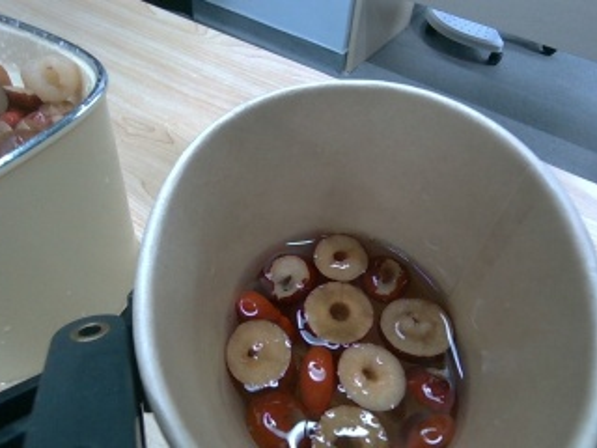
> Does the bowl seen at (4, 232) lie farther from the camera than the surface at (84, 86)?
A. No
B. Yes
A
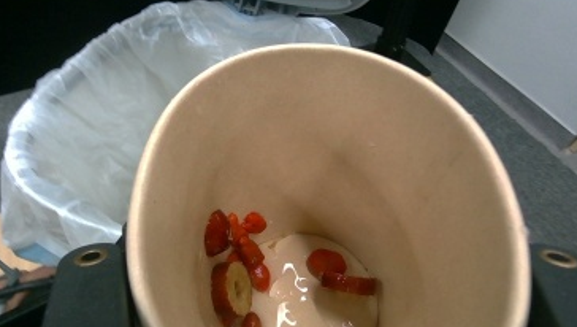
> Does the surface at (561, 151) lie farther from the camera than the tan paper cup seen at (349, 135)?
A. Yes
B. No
A
